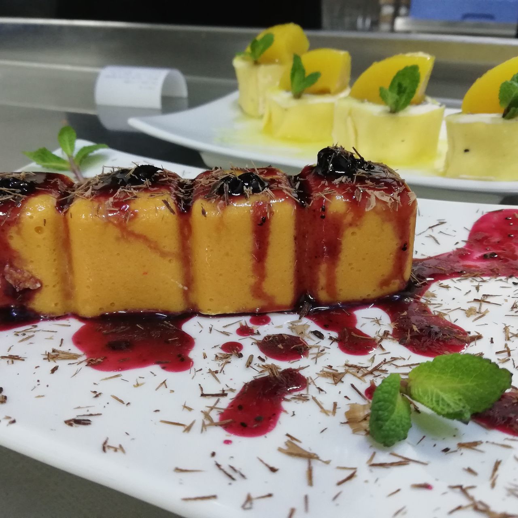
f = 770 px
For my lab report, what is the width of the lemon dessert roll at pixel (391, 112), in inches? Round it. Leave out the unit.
2
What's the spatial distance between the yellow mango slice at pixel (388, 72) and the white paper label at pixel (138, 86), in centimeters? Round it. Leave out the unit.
21
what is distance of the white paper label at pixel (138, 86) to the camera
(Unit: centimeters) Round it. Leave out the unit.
57
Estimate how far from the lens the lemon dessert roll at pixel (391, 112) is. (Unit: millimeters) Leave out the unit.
423
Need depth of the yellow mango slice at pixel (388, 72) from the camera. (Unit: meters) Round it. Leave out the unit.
0.43
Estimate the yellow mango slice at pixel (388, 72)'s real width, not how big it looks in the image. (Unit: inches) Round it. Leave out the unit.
1
